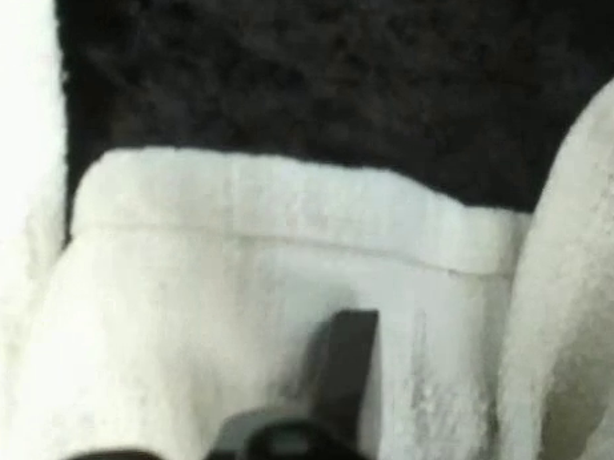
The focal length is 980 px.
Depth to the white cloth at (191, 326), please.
about 7.0 inches
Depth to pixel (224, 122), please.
about 7.8 inches
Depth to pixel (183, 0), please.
about 7.5 inches
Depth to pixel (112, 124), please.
about 7.8 inches
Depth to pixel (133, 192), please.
about 7.3 inches
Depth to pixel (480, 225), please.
about 7.2 inches
